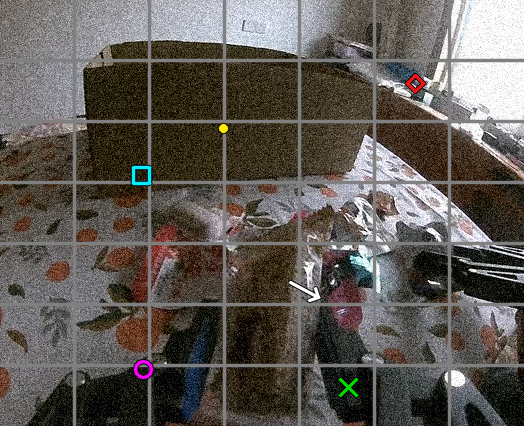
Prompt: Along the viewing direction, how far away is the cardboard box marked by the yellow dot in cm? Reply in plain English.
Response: The camera depth at the cardboard box marked by the yellow dot is 24.6 cm.

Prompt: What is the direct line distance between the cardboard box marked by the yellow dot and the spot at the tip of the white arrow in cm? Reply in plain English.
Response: Measured point to point, the cardboard box marked by the yellow dot and the spot at the tip of the white arrow are 18.8 cm apart.

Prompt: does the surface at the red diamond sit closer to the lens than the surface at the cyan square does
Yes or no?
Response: No

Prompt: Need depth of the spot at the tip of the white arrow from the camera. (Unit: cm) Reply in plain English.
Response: The z-distance from the camera to the spot at the tip of the white arrow is 10.3 cm.

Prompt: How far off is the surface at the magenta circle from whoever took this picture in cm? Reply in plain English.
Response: The photo places the surface at the magenta circle at a depth of 6.8 cm.

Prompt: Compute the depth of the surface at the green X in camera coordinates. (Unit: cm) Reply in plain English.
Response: Along the camera's viewing axis, the surface at the green X is 6.6 cm out.

